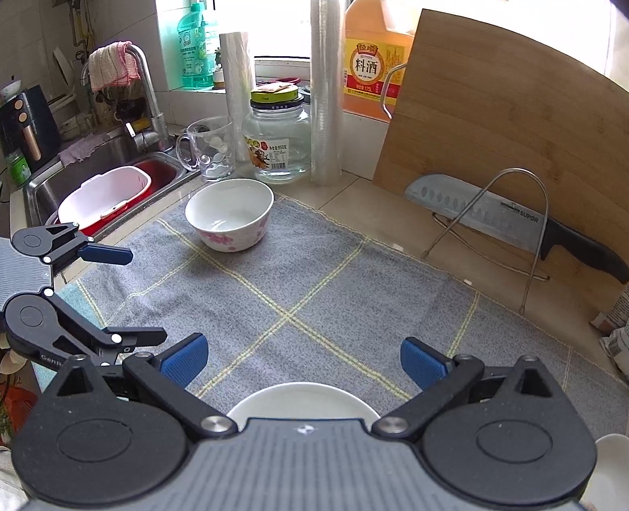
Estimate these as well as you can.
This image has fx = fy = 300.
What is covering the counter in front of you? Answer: A grey cloth with a pattern of yellowish crossing lines covers the counter.
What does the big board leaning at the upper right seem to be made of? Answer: It seems to be made of wood or bamboo.
Work out how far the white strainer basket located at <102, 193> is from the camera's viewpoint. Measure in m. Answer: 0.545 metres
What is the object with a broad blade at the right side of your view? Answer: It is a large kitchen knife, resting in a wire stand.
By what amount is point <457, 157> deeper than point <457, 393> (m)? Answer: 0.233 metres
I'd like the distance from the camera to point <101, 314>. Measure in m. Answer: 0.288 metres
is point <389, 24> more distant from the lens than point <536, 240>
(Y/N) Answer: Y
